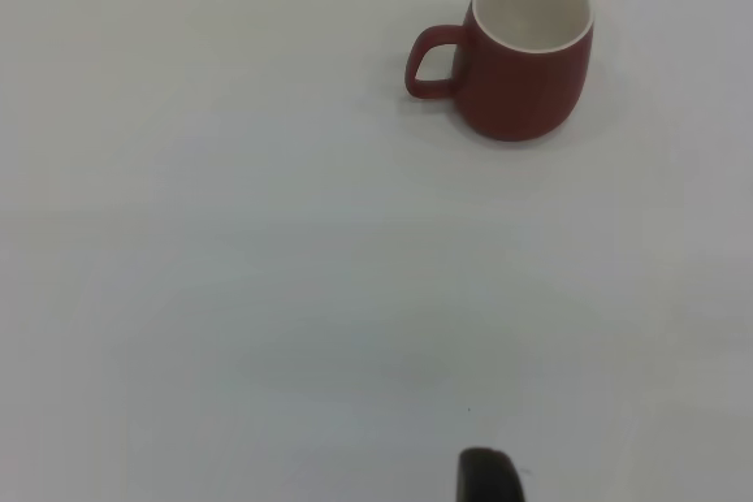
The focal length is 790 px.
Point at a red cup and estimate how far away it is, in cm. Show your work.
Position in the image: (520, 65)
Opposite edges: (406, 70), (585, 70)
Size in the image = 585 - 406 = 179 px
Physical size ≈ 12.1 cm
Depth = focal length · physical size / size in the image = 790 · 12.1 / 179 = 53.4 cm
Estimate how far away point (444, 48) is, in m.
0.62
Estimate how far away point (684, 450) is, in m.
0.48
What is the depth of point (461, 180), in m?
0.57
